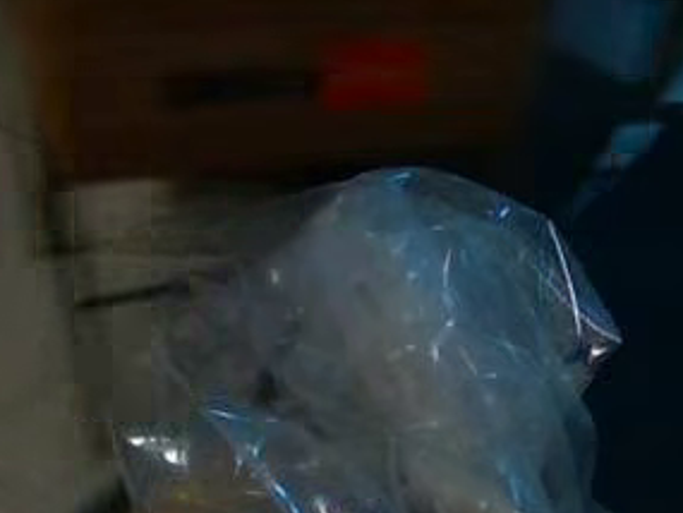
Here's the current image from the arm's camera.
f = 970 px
**Question:** What is the distance between the camera and the surface at 39,104 (centimeters)?
**Answer:** 84.4 centimeters

**Question:** Can you tell how far the surface at 382,425 is from the camera (centimeters)?
**Answer:** 8.2 centimeters

**Question:** How far from the surface at 73,46 is the surface at 39,104 (centimeters)?
**Answer:** 6.7 centimeters

**Question:** I need to know which of the surface at 425,49 and the surface at 367,308 is farther from the camera.
**Answer:** The surface at 425,49

**Question:** Which object lies further away from the lens, the surface at 73,46 or the surface at 410,276?
**Answer:** The surface at 73,46

**Question:** distance the surface at 367,308 and the surface at 425,49
Give it in centimeters.
**Answer:** 83.0 centimeters

**Question:** What depth would a depth sensor at the camera report for the surface at 154,480 (centimeters)?
**Answer:** 9.5 centimeters

